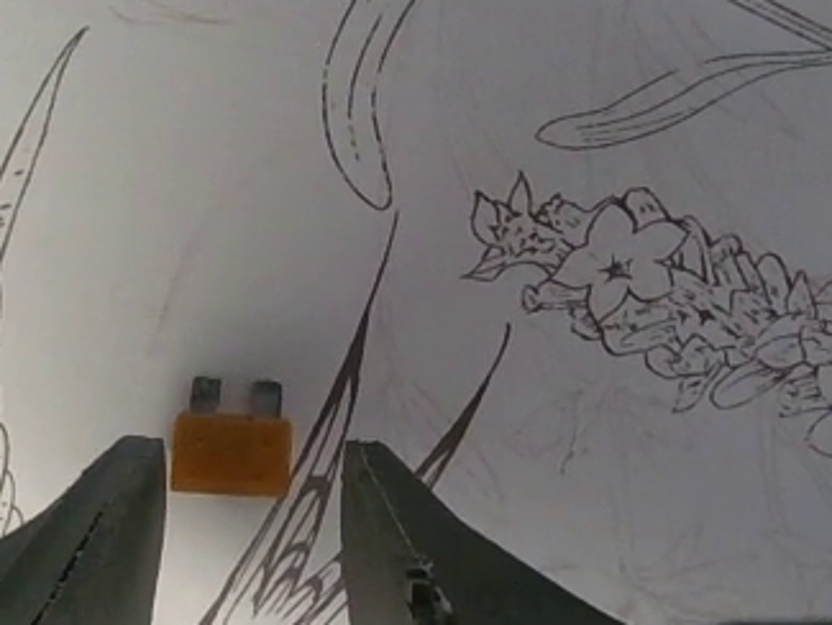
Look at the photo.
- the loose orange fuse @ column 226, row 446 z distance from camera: 6 inches
